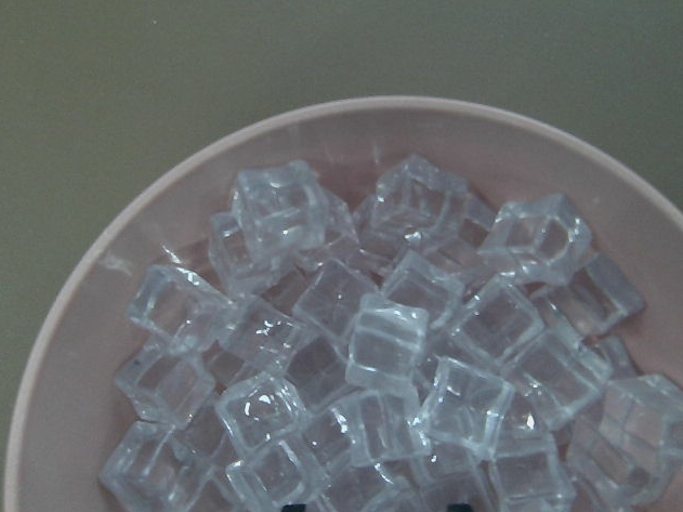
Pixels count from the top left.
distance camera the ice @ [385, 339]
16.1cm
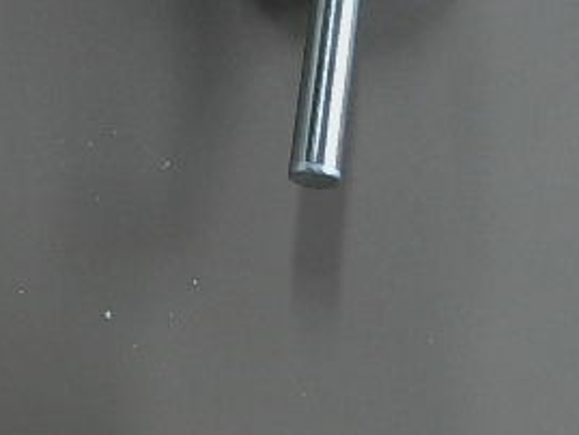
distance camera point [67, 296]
39.6cm
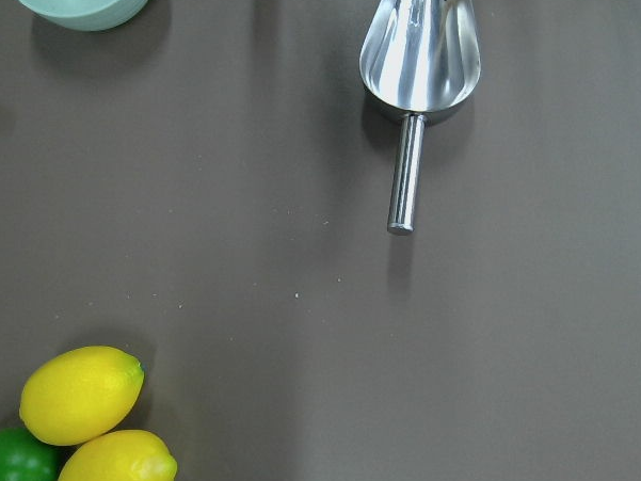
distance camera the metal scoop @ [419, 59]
41.8cm
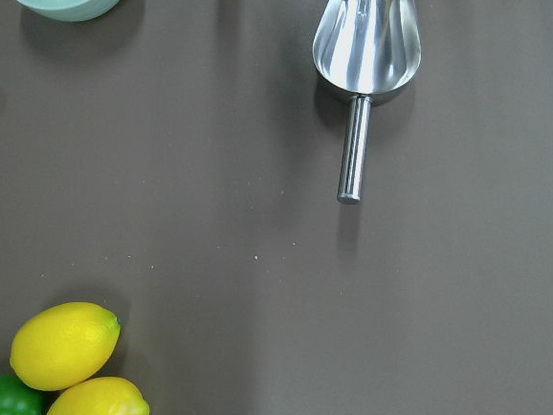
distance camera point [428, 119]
42.1cm
